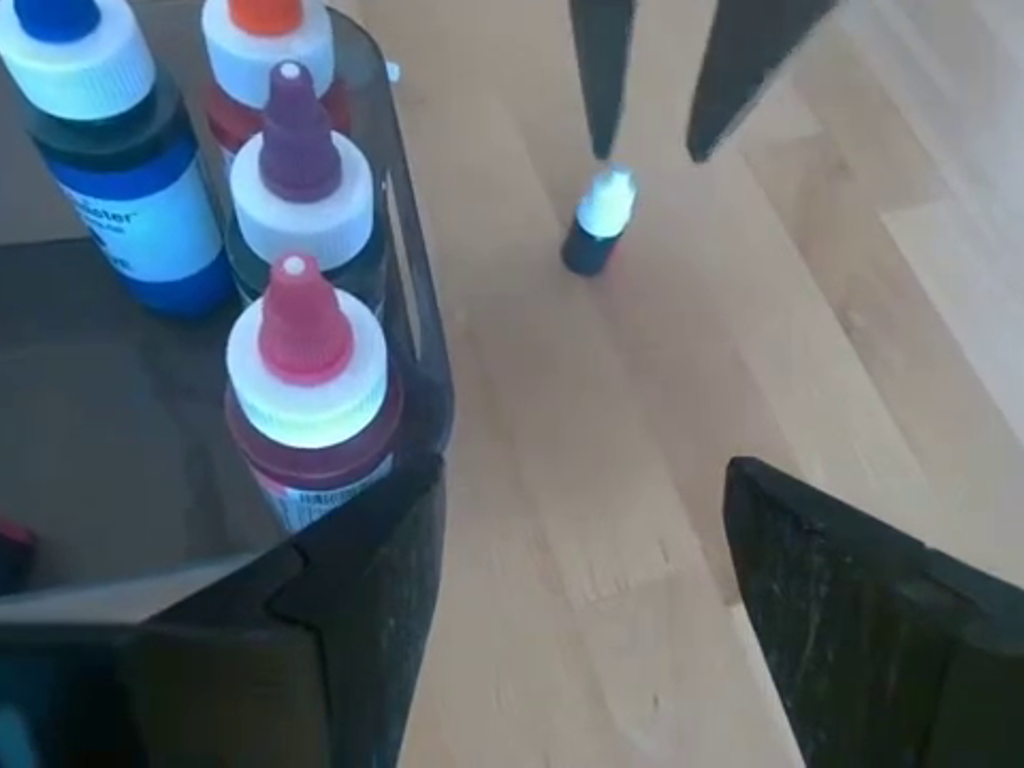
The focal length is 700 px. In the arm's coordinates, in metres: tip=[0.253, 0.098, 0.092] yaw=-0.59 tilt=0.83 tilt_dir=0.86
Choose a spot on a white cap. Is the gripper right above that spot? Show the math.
White cap: pixel (594, 225)
Spot straight below the gripper: (514, 609)
Offset right in the picture ≈ 0.024 m
Offset up in the picture ≈ 0.124 m
Picture right, in the arm's axes = (cos(yaw), sin(yaw)) = (cos(-0.59), sin(-0.59)) = (0.831, -0.556)
Picture up, in the arm's axes = (-sin(yaw), cos(yaw)) = (0.556, 0.831)
Move = offset right × picture right + offset up × picture up = 0.024 × (0.831, -0.556) + 0.124 × (0.556, 0.831) = (0.089, 0.090) m
Target = tip + move = (0.253, 0.098) + (0.089, 0.090) = (0.342, 0.188) m
Distance to move = √(0.089² + 0.090²) = 0.127 m
Lined up (within 0.02 m)? 0.127 ≥ 0.02, so no
